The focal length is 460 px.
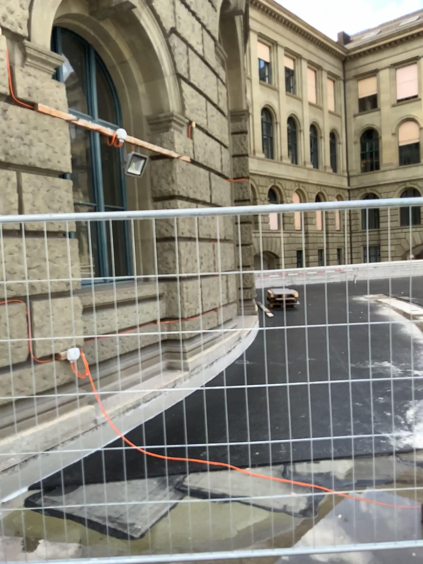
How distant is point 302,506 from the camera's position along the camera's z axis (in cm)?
309

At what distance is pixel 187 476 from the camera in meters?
3.61

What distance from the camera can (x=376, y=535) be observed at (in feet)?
9.23

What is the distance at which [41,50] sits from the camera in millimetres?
3793

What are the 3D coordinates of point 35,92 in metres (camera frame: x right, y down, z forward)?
(-1.42, -1.51, 3.73)

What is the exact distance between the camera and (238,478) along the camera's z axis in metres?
3.50

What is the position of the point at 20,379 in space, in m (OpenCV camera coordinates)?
(-1.47, 0.75, 3.54)

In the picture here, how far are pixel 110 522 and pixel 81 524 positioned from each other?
0.19m

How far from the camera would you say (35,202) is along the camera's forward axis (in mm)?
3734

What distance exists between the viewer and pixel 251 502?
318cm

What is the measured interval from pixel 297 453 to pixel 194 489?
0.92 meters

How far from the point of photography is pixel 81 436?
393cm

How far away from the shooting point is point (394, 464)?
3.48 metres

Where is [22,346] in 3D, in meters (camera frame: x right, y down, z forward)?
(-1.44, 0.50, 3.52)

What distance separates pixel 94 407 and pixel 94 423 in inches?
5.1
